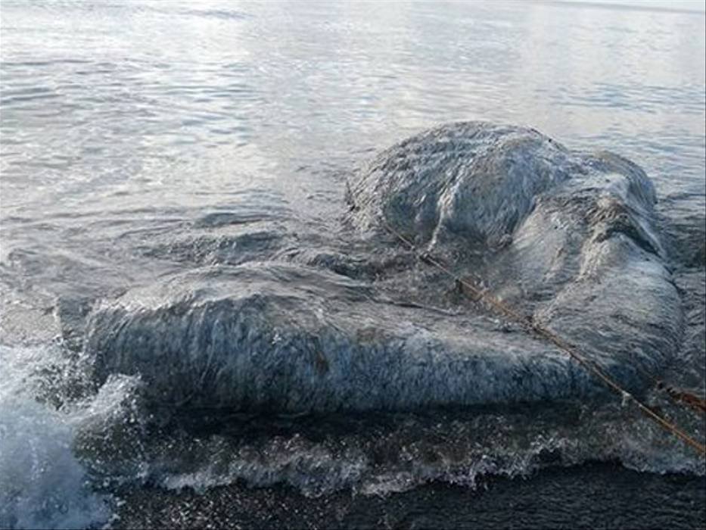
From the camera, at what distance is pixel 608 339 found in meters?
6.75

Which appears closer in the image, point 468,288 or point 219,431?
point 219,431

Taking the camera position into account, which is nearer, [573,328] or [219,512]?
[219,512]

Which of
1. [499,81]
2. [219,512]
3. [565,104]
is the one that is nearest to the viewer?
[219,512]

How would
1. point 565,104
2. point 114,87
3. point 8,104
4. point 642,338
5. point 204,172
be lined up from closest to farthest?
1. point 642,338
2. point 204,172
3. point 8,104
4. point 114,87
5. point 565,104

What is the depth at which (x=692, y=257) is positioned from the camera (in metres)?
9.76

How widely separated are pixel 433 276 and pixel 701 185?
318 inches

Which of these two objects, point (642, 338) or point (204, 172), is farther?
point (204, 172)

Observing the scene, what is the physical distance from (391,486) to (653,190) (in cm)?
912

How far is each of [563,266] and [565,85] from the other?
785 inches

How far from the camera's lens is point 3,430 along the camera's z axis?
5.18 meters

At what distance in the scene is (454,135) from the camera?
11.1 meters

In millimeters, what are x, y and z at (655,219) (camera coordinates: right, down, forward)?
(4456, -663, 11213)

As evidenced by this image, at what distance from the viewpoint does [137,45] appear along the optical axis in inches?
1021

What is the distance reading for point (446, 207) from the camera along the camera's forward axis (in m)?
10.1

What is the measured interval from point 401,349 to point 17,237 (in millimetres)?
5095

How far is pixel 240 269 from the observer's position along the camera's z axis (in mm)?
6867

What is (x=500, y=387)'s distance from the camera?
617cm

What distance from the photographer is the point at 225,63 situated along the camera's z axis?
24029 millimetres

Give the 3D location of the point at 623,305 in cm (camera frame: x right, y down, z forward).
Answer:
(259, 39, 730)

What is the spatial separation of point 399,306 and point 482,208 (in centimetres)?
308

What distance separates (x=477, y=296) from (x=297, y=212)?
11.6 feet

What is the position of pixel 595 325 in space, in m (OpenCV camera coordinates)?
(2.21, 0.55, 6.95)
